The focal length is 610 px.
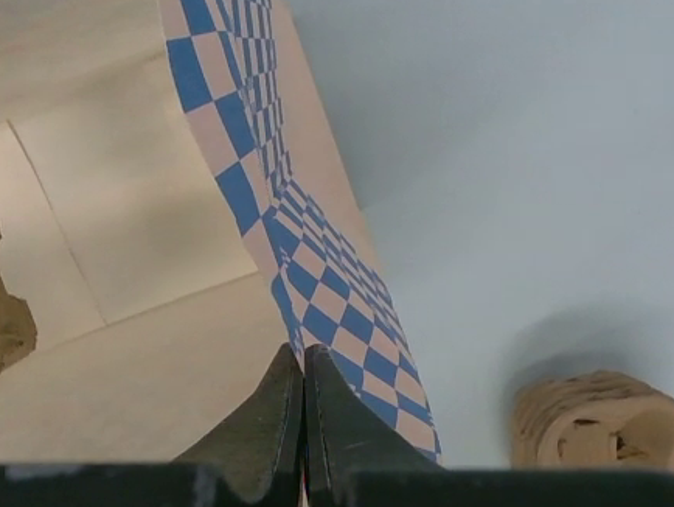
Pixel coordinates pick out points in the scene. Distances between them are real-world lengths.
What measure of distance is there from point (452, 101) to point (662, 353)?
0.258 meters

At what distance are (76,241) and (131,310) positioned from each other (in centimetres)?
5.9

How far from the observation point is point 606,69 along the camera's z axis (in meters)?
0.445

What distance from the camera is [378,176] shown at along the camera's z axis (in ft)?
1.418

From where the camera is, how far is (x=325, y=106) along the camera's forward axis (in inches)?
16.58

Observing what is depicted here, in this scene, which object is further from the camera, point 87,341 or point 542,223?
point 542,223

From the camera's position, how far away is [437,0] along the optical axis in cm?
42.3

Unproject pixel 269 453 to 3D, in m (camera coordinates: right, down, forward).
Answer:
(-0.009, 0.027, 0.079)

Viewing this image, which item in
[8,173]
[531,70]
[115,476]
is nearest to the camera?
[115,476]

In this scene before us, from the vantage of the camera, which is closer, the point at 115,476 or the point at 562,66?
the point at 115,476

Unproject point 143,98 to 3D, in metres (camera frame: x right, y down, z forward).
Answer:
(-0.125, -0.099, 0.390)

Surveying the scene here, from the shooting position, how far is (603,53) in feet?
1.454

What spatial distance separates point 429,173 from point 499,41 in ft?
0.335

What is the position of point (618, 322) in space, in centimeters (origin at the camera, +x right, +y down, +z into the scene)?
(21.6, 5.3, 47.1)

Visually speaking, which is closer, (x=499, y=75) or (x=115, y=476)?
(x=115, y=476)

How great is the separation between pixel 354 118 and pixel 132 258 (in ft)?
0.590

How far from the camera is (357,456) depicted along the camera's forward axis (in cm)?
7.9

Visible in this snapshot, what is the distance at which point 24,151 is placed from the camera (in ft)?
1.291

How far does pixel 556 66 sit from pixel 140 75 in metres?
0.285

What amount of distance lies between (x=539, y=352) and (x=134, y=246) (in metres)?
0.308

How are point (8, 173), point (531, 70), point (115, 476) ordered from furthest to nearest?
point (531, 70)
point (8, 173)
point (115, 476)

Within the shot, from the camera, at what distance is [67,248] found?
1.334ft

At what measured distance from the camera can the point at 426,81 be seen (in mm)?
429
